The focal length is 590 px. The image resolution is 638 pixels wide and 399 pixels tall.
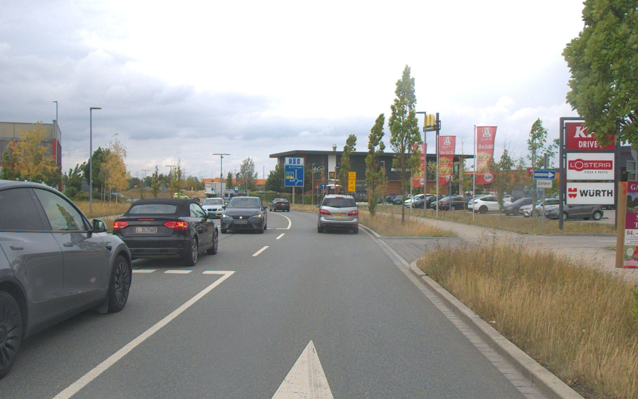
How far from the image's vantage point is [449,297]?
8732mm

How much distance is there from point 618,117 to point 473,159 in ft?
121

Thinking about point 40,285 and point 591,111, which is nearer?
point 40,285

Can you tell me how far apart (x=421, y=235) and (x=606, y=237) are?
21.4 feet

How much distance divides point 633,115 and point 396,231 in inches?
734

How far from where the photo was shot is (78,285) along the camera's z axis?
21.2 ft

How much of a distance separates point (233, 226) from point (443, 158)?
29.8 meters

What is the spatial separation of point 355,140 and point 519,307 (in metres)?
41.8

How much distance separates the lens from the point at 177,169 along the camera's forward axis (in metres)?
65.3

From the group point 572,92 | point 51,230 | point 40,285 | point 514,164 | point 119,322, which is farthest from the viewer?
point 514,164

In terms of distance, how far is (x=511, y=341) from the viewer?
19.7 ft

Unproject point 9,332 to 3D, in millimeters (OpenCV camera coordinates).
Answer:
(-2582, 1056, 4928)

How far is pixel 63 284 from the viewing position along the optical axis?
6096mm

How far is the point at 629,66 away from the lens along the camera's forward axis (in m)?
5.57

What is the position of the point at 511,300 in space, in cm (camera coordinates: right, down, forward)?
(232, 116, 708)

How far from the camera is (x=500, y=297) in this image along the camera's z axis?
7.44 m

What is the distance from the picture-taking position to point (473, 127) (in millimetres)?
41803

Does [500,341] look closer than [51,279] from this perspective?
No

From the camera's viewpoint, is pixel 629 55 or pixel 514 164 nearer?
pixel 629 55

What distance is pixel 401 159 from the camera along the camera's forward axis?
26947mm

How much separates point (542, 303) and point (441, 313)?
5.17 ft

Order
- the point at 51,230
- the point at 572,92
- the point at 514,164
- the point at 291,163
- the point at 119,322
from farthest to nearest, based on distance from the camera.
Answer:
1. the point at 291,163
2. the point at 514,164
3. the point at 119,322
4. the point at 572,92
5. the point at 51,230

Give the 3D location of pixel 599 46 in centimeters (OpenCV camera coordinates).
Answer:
(280, -145, 583)
